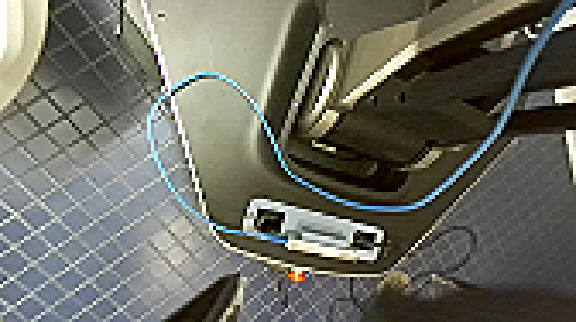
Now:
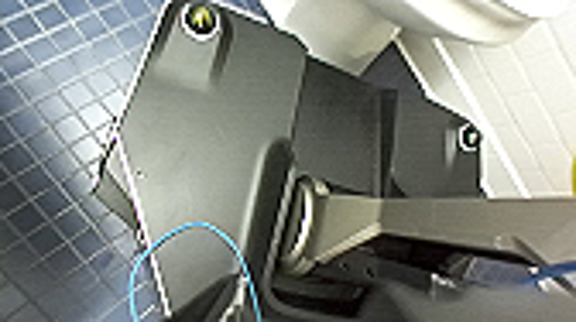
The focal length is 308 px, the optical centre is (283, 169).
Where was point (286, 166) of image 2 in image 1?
[315, 25]
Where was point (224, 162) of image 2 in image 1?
[249, 14]
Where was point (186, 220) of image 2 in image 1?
[203, 70]
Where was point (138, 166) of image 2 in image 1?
[160, 8]
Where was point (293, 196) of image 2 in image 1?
[319, 58]
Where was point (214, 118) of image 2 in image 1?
out of view
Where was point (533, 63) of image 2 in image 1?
out of view
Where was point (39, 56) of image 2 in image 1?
out of view
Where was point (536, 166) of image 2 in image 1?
out of view
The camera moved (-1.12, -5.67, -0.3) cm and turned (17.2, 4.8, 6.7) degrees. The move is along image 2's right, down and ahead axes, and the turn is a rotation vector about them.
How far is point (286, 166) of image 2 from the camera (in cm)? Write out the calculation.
Same point in image 1: (315, 25)
Lens distortion: small
Without the rotation = (315, 25) rotated by (-17.2, -4.8, -6.7) degrees = (277, 126)
Parallax in y = 126 − 166 = -40 px
Pixels from centre = 126 − 169 = -43 px
Depth = (focal length × move down − pixels from centre × move ahead) ÷ parallax = (308 × (-5.67) − (-43) × (-0.3)) ÷ (-40) = (-1746.36 − 12.9) ÷ (-40) = -1759.26 ÷ (-40) = 44.0 cm
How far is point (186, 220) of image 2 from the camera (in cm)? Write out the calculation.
Same point in image 1: (203, 70)
Lens distortion: small
Without the rotation = (203, 70) rotated by (-17.2, -4.8, -6.7) degrees = (173, 175)
Parallax in y = 175 − 220 = -45 px
Pixels from centre = 175 − 169 = 6 px
Depth = (focal length × move down − pixels from centre × move ahead) ÷ parallax = (308 × (-5.67) − 6 × (-0.3)) ÷ (-45) = (-1746.36 − (-1.8)) ÷ (-45) = -1744.56 ÷ (-45) = 38.8 cm
